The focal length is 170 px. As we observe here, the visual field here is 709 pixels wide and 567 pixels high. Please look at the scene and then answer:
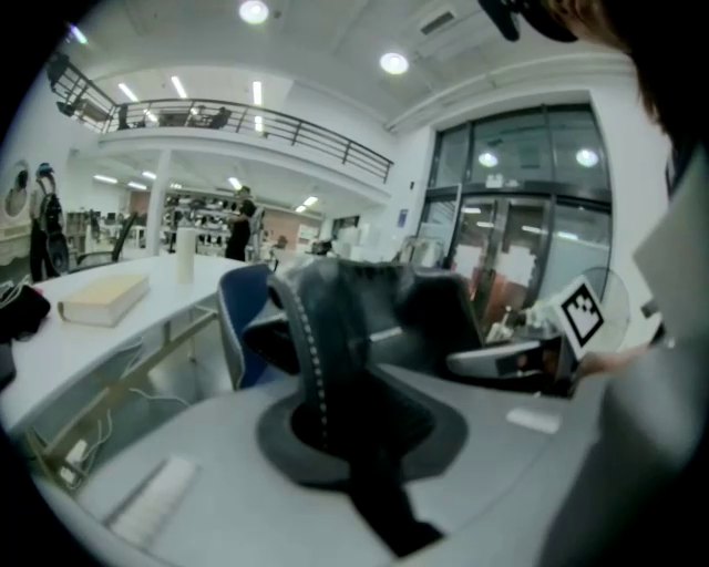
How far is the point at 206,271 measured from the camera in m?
0.54

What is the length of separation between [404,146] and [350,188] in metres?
1.97

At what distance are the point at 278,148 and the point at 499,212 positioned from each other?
405.7 cm

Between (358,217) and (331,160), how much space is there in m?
2.28

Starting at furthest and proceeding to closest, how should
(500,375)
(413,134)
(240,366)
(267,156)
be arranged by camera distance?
(413,134), (267,156), (240,366), (500,375)

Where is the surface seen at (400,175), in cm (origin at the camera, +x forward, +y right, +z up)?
(366.3, 111.8, 269.5)

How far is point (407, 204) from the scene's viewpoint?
346.2 cm

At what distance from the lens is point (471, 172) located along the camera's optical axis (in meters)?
2.48

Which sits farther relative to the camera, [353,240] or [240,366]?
[353,240]

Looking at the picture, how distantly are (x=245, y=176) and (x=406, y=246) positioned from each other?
4218mm

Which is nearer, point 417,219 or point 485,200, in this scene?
point 485,200

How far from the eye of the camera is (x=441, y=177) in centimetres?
306.9

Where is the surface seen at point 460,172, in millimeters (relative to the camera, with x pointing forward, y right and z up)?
(2681, 2114, 2256)

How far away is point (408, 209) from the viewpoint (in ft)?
11.26

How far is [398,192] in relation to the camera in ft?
12.19

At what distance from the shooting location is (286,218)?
5.55 metres

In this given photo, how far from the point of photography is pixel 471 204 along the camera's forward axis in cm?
246.6

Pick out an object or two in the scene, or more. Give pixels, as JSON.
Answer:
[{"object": "black stitched strap", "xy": [315, 364]}]
